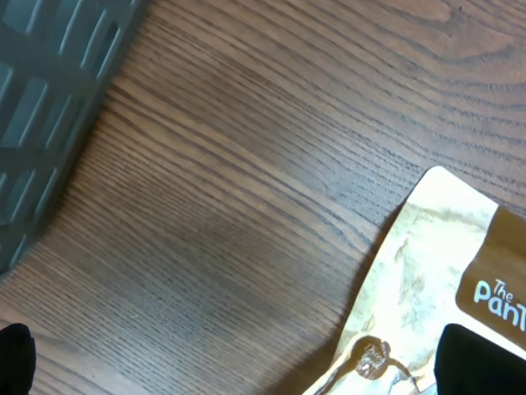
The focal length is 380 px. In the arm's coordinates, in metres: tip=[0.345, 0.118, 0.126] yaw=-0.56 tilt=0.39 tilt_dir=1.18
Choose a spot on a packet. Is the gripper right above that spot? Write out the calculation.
Packet: at (469, 269)
Going straight down, the gripper lands at: (242, 253)
Offset right in the picture ~ 0.121 m
Offset up in the picture ~ -0.002 m
Picture right, in the arm's axes = (cos(yaw), sin(yaw)) = (cos(-0.56), sin(-0.56)) = (0.847, -0.531)
Picture up, in the arm's axes = (-sin(yaw), cos(yaw)) = (0.531, 0.847)
Move = offset right * picture right + offset up * picture up = 0.121 * (0.847, -0.531) + (-0.002) * (0.531, 0.847) = (0.101, -0.066) m
Goal = tip + move = (0.345, 0.118) + (0.101, -0.066) = (0.446, 0.052) m
Length of the move = sqrt(0.101**2 + (-0.066)**2) = 0.121 m
Lined up (within 0.02 m)? 0.121 >= 0.02, so no
